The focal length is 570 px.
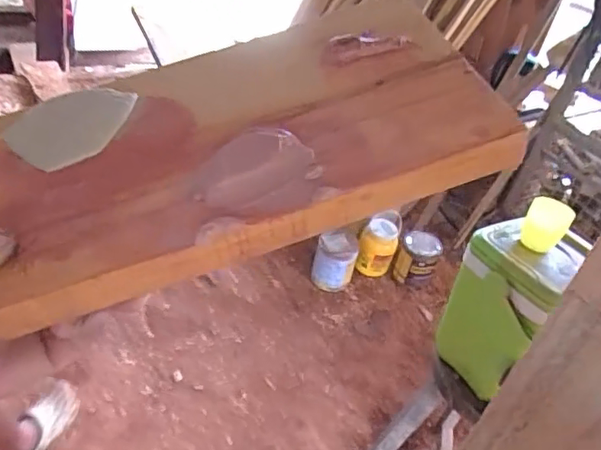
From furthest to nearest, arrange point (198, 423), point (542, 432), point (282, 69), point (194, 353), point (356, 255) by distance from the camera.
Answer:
1. point (356, 255)
2. point (194, 353)
3. point (198, 423)
4. point (282, 69)
5. point (542, 432)

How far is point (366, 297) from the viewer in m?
2.33

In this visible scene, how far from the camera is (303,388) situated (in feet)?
6.11

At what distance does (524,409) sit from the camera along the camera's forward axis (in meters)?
0.24

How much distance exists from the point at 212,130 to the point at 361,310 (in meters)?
2.05

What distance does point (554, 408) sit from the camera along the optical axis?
0.22 meters

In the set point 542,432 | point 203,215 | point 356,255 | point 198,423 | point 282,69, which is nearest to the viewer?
point 542,432

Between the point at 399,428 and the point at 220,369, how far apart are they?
65.4 centimetres

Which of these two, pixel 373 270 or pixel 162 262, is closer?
pixel 162 262

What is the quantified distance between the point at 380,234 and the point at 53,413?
136.3cm

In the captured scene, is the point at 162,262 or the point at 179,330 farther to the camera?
the point at 179,330

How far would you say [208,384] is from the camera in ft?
6.07

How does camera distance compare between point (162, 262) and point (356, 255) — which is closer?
point (162, 262)

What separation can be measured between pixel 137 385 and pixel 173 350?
0.566ft

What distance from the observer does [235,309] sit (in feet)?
6.71

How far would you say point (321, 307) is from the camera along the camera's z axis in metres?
2.28

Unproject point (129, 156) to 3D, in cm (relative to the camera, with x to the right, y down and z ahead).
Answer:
(-9.1, -3.6, 30.7)

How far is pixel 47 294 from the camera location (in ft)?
0.83

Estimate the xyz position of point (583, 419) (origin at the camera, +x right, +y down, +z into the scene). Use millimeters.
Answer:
(110, 75, 214)

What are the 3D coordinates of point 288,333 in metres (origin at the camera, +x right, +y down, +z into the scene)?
(-0.042, 0.372, 1.916)

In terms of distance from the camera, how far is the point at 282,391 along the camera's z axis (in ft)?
6.14

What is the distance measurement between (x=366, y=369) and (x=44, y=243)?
1.89 metres

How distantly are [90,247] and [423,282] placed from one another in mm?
2211
